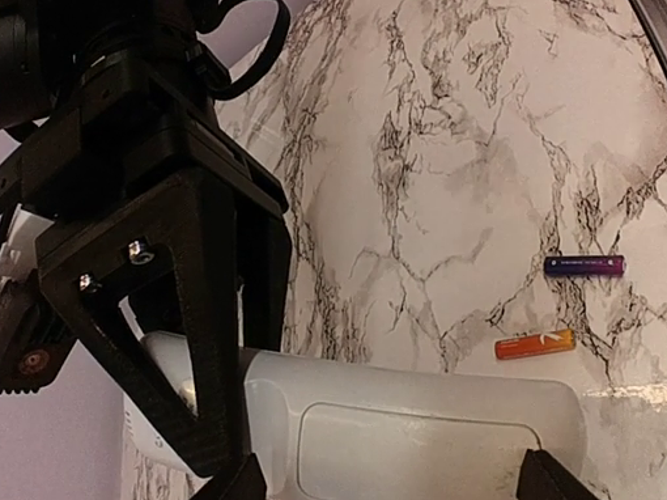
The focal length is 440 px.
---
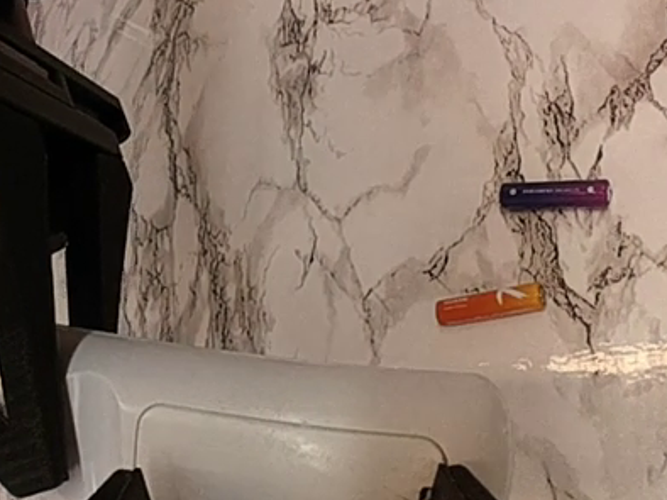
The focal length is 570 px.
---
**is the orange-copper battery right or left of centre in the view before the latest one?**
right

